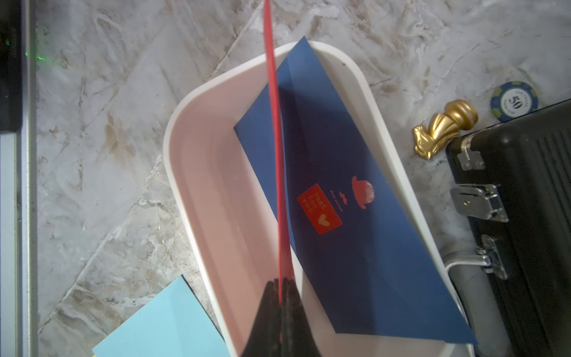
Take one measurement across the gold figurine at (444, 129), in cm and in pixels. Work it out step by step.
Real size ≈ 2.7 cm
Edge pixels: (434, 114), (451, 139)
Size in the image = sqrt((451 - 434)^2 + (139 - 114)^2) = 30 px
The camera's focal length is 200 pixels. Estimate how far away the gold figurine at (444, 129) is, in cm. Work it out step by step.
Distance = focal length * real size / size in the image = 200 * 2.7 / 30 = 18.0 cm
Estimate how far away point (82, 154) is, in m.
0.235
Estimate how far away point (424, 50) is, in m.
0.205
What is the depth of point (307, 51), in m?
0.141
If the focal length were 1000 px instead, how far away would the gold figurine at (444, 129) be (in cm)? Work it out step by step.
Distance = focal length * real size / size in the image = 1000 * 2.7 / 30 = 90.0 cm
